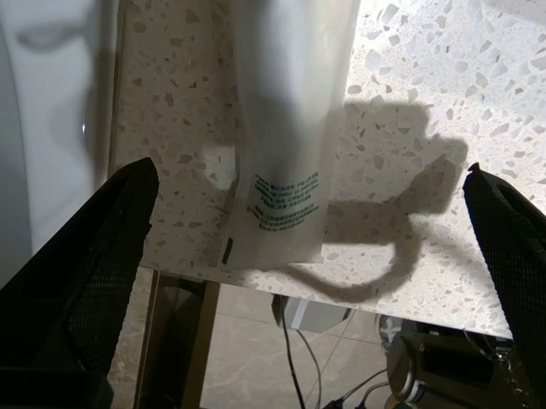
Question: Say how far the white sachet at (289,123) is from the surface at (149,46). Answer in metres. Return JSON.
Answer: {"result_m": 0.05}

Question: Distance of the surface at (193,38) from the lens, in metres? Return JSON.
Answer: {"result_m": 0.12}

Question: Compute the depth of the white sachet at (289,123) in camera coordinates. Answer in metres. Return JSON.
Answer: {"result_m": 0.11}

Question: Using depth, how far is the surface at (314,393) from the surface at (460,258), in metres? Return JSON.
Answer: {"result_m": 1.68}

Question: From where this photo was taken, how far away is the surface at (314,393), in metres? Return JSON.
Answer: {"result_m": 1.67}

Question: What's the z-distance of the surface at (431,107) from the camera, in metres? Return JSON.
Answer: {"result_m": 0.13}

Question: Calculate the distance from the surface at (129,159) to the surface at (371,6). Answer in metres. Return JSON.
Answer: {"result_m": 0.09}

